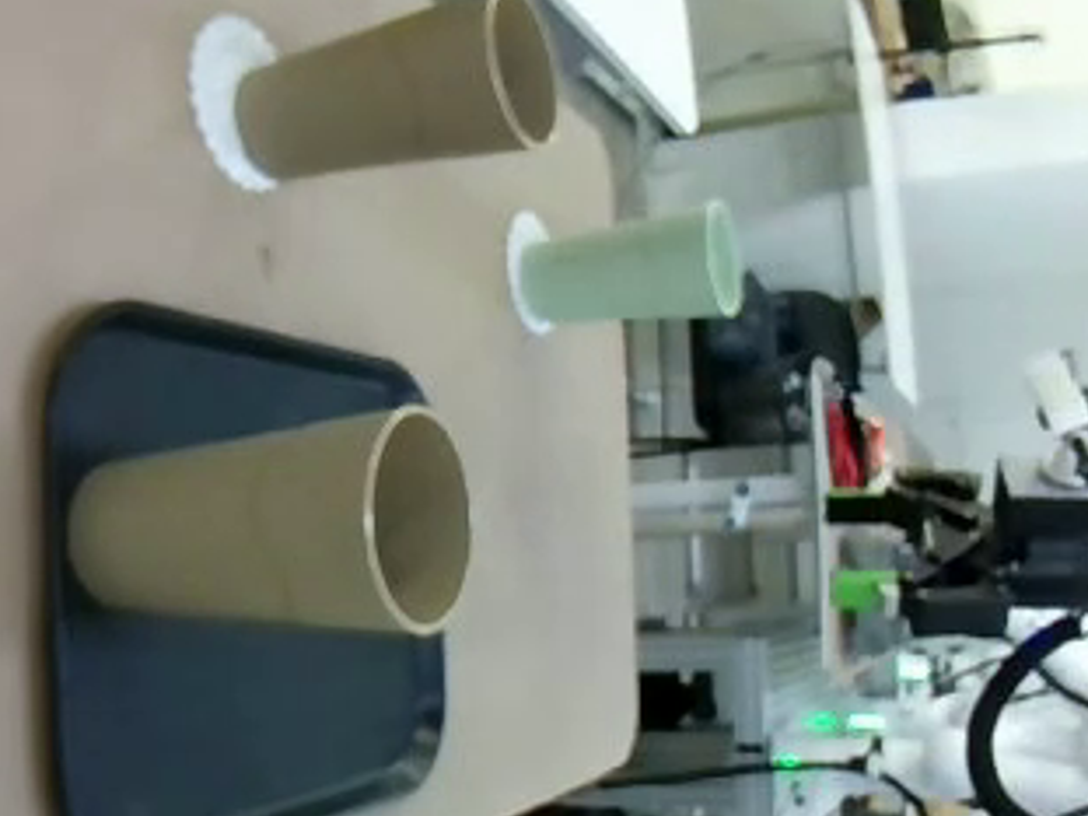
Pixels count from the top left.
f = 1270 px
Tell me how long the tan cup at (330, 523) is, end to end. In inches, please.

about 6.6 inches

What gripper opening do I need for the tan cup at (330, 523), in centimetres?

about 7.2 centimetres

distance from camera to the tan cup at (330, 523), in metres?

about 0.454 metres

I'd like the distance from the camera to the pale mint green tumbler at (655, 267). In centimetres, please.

about 90.4 centimetres

